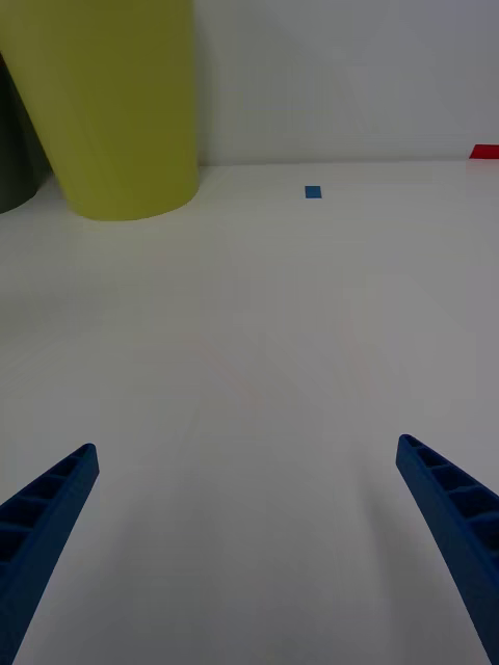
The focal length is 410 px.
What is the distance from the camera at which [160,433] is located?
23.2 centimetres

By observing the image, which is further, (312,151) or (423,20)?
(312,151)

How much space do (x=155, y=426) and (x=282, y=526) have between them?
3.64 inches

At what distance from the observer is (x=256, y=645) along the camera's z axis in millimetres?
153

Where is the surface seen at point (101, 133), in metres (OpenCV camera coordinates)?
(-0.137, -0.192, 0.385)

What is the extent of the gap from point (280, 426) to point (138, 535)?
0.091m

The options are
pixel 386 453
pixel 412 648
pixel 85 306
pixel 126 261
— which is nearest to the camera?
pixel 412 648

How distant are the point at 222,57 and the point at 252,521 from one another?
1.708ft

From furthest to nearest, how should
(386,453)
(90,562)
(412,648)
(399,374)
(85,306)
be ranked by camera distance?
(85,306) → (399,374) → (386,453) → (90,562) → (412,648)

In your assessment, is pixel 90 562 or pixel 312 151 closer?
pixel 90 562

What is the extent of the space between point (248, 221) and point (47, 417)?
0.282m

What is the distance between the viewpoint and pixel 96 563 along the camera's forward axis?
0.589 feet

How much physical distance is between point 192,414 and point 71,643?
119 millimetres

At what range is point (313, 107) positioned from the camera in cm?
52.1

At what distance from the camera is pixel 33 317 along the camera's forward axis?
0.326 metres

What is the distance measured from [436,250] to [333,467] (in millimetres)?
251

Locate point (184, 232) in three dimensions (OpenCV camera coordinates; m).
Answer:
(-0.063, -0.108, 0.425)

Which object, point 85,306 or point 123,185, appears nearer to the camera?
point 85,306

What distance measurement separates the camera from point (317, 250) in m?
0.380

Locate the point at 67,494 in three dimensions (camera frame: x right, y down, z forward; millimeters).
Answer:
(-51, 45, 116)

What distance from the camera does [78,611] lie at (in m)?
0.165

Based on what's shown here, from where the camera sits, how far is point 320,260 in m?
0.368

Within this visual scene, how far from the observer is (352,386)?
9.87 inches
